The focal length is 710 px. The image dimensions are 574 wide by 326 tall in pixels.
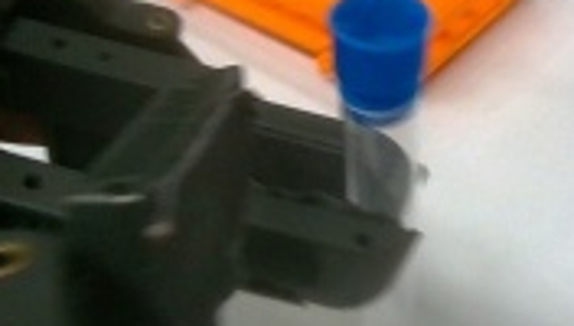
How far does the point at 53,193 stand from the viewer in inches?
5.06

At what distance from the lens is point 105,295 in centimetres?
7.2

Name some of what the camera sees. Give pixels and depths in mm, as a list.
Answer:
- tube (376, 96): 109 mm

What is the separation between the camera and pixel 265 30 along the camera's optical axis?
424 millimetres

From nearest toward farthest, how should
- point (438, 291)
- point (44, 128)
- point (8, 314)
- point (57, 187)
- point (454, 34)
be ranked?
1. point (8, 314)
2. point (57, 187)
3. point (44, 128)
4. point (438, 291)
5. point (454, 34)

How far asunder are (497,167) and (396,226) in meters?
0.20

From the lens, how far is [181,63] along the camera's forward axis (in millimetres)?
155

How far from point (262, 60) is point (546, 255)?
0.649 feet

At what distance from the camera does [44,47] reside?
151 millimetres

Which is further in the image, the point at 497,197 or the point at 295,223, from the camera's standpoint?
the point at 497,197

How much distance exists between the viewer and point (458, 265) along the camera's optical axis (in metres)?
0.28

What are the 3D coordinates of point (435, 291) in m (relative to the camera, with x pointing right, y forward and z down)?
(0.059, 0.280, 0.050)

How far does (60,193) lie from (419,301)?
0.18 metres

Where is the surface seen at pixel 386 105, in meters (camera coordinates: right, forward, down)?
(0.016, 0.111, -0.009)

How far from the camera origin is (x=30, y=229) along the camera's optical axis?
0.13m

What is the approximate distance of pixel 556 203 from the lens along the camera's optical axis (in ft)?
0.96

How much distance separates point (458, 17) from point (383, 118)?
0.26 m

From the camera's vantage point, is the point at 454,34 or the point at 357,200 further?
the point at 454,34
